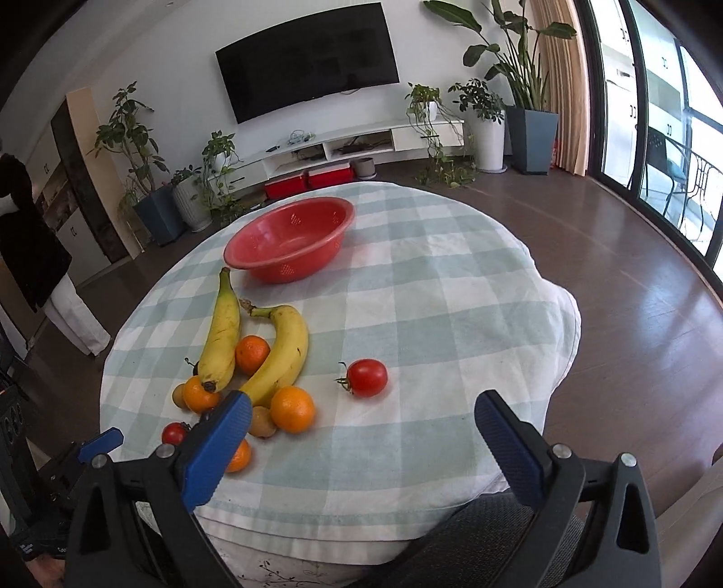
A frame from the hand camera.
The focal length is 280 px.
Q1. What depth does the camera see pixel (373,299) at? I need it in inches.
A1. 12.1 inches

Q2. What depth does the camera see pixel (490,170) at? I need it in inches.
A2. 68.4 inches

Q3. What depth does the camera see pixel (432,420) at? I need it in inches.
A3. 7.8 inches

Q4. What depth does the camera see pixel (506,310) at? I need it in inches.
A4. 9.9 inches

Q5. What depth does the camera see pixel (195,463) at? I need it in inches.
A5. 2.4 inches

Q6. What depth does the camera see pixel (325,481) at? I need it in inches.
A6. 7.0 inches

